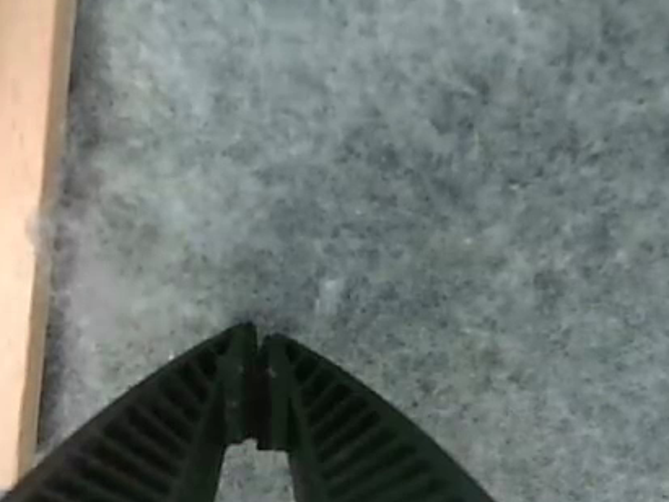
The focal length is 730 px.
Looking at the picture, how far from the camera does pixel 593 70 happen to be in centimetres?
11.7

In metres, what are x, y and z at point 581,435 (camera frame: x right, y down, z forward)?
(0.044, 0.033, 0.134)

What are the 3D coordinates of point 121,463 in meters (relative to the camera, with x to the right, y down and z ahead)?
(-0.027, 0.027, 0.092)

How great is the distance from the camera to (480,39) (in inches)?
4.50

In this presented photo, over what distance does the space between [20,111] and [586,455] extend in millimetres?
112

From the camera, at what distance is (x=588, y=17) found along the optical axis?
115mm

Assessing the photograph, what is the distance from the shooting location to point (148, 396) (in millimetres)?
102

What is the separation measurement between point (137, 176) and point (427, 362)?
0.190 feet

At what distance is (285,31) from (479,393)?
7.0cm

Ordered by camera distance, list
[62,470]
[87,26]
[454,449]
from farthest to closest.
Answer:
[454,449] > [87,26] > [62,470]

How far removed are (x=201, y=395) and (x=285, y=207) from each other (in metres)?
0.032

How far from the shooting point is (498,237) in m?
0.123

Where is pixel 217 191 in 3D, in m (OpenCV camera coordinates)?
(-0.019, -0.010, 0.117)

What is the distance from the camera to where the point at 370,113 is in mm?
116

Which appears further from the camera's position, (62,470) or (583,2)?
(583,2)

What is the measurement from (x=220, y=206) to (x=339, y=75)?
28 millimetres

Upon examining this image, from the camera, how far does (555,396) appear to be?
0.432 ft

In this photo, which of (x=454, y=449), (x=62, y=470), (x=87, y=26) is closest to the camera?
(x=62, y=470)

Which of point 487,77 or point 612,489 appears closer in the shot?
point 487,77

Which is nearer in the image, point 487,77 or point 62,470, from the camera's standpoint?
point 62,470

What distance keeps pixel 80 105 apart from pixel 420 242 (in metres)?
0.059

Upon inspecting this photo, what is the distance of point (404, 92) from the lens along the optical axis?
115 mm

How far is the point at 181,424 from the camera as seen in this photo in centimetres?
10.0
